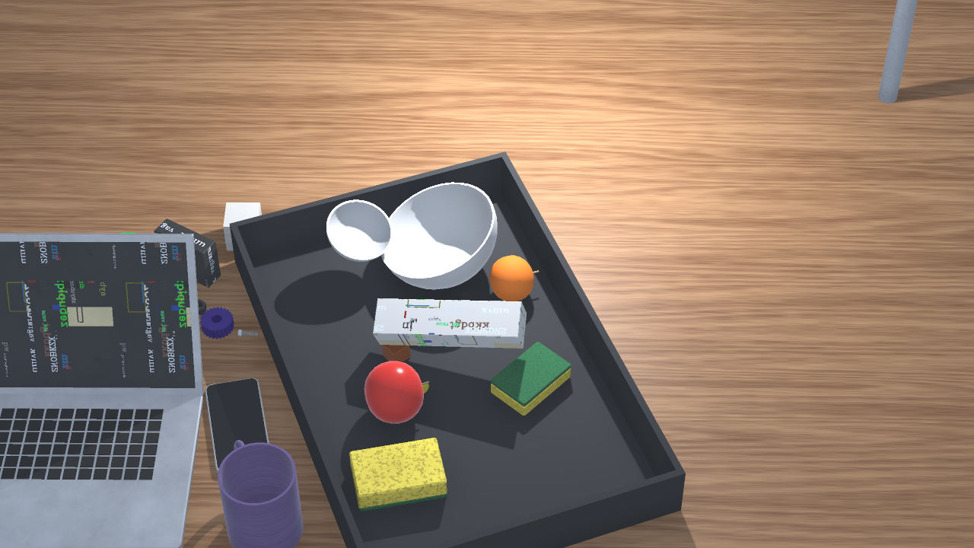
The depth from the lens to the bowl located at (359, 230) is 2.50 m.
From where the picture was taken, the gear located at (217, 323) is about 2.44 m away.
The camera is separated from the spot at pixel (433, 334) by 2.35 m.
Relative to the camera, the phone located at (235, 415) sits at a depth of 2.35 m.
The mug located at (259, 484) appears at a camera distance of 2.24 m.
